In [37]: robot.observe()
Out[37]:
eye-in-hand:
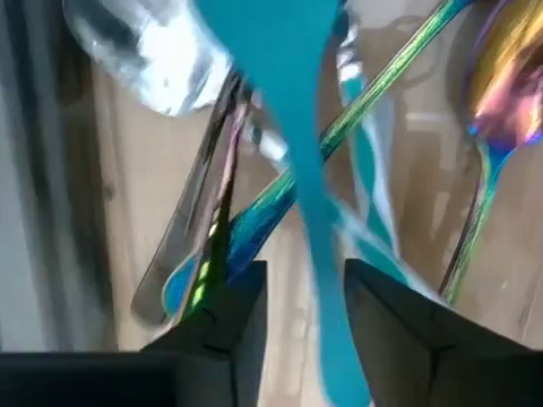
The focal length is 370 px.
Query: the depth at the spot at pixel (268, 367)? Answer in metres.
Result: The distance from the camera to the spot at pixel (268, 367) is 0.151m.
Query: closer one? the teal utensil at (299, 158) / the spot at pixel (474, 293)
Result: Comparing the teal utensil at (299, 158) and the spot at pixel (474, 293), the smaller distance from the camera belongs to the teal utensil at (299, 158).
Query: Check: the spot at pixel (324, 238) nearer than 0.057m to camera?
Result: No.
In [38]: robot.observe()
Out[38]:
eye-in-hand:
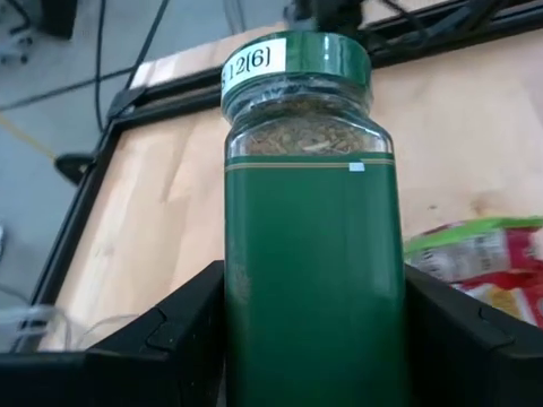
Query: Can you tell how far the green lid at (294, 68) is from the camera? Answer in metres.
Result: In camera coordinates, the green lid at (294, 68) has a depth of 0.086m.
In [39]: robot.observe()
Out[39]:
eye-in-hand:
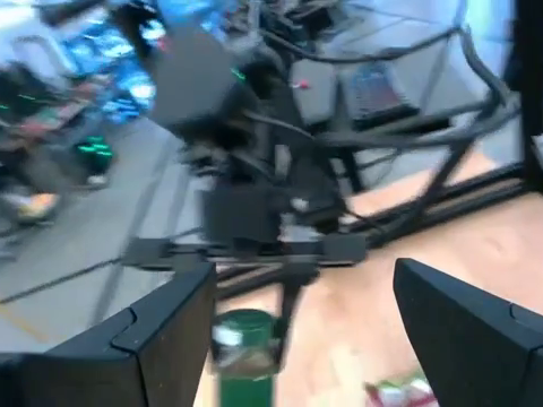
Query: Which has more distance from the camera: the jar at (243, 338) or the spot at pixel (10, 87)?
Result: Given the spot at pixel (10, 87) and the jar at (243, 338), the farther one from the lens is the spot at pixel (10, 87).
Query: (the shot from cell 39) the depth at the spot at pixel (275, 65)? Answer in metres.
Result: The camera is separated from the spot at pixel (275, 65) by 0.299m.
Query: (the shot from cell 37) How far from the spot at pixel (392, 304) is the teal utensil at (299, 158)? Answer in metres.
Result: In the real scene, the teal utensil at (299, 158) and the spot at pixel (392, 304) are separated by 0.040m, point to point.
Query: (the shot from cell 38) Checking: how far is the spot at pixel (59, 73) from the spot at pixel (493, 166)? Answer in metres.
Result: The actual distance between the spot at pixel (59, 73) and the spot at pixel (493, 166) is close to 3.366m.
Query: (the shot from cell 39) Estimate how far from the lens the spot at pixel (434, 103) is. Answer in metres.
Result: Judging by eye, the spot at pixel (434, 103) is 0.873m from the camera.
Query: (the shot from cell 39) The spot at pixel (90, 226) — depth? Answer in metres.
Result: The distance between the camera and the spot at pixel (90, 226) comes out to 3.441m.
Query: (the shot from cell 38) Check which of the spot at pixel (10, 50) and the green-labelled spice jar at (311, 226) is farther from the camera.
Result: Of the spot at pixel (10, 50) and the green-labelled spice jar at (311, 226), the more distant from the viewpoint is the spot at pixel (10, 50).
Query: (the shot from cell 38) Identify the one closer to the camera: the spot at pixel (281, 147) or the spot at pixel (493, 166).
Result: Checking the spot at pixel (281, 147) against the spot at pixel (493, 166), the one with less depth is the spot at pixel (281, 147).
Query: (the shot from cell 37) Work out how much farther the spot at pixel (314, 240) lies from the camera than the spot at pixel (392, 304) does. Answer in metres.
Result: The camera's distance to the spot at pixel (314, 240) is greater than its distance to the spot at pixel (392, 304) by 0.024m.
